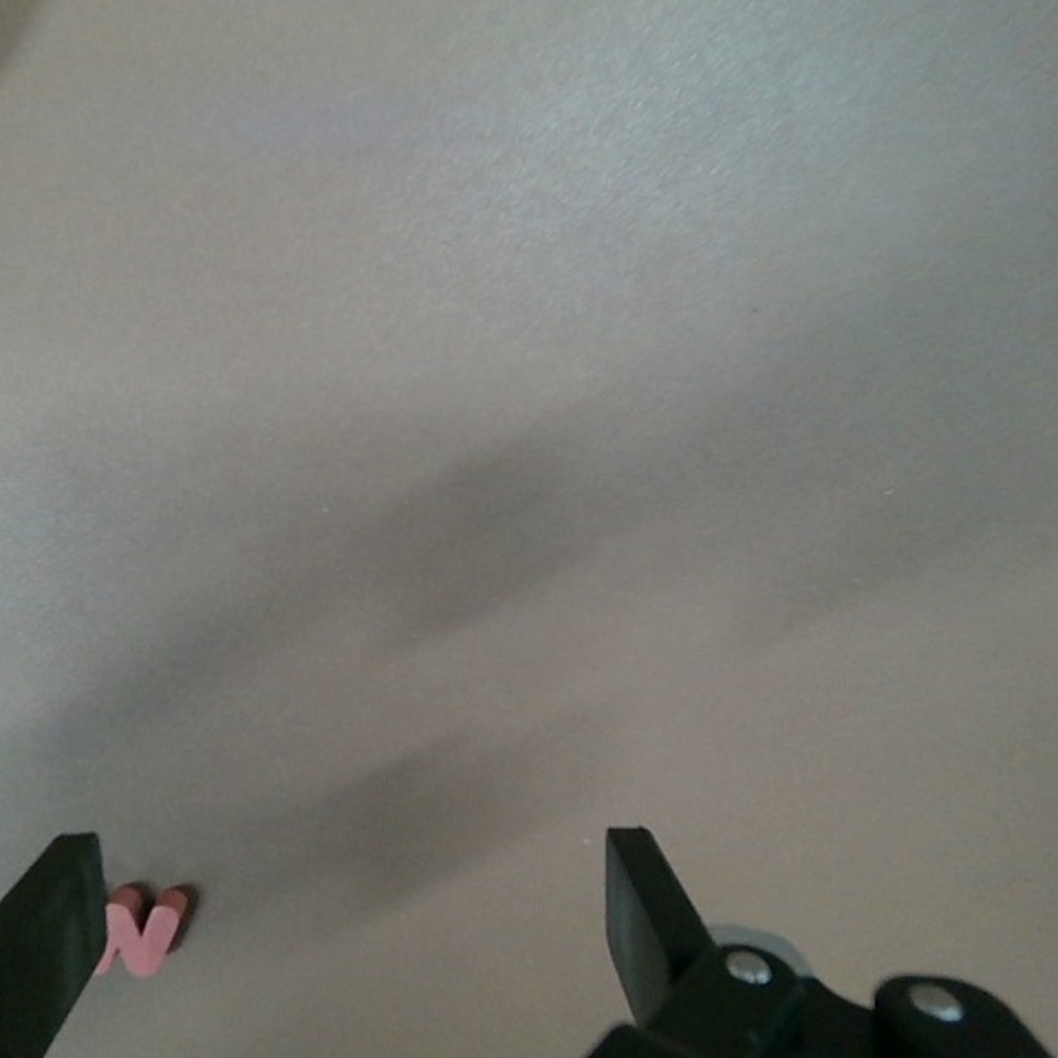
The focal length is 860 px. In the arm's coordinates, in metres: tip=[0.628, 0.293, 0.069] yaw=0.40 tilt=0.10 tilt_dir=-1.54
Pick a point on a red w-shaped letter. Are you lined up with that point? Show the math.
Red w-shaped letter: at (146, 946)
Where the gripper would land: (379, 695)
Offset right in the picture ≈ -0.068 m
Offset up in the picture ≈ -0.073 m
Picture right, in the arm's axes = (cos(yaw), sin(yaw)) = (cos(0.40), sin(0.40)) = (0.921, 0.389)
Picture up, in the arm's axes = (-sin(yaw), cos(yaw)) = (-0.389, 0.921)
Move = offset right × picture right + offset up × picture up = -0.068 × (0.921, 0.389) + (-0.073) × (-0.389, 0.921) = (-0.034, -0.094) m
Target = tip + move = (0.628, 0.293) + (-0.034, -0.094) = (0.594, 0.199) m
Distance to move = √((-0.034)² + (-0.094)²) = 0.100 m
Lined up (within 0.02 m)? 0.100 ≥ 0.02, so no
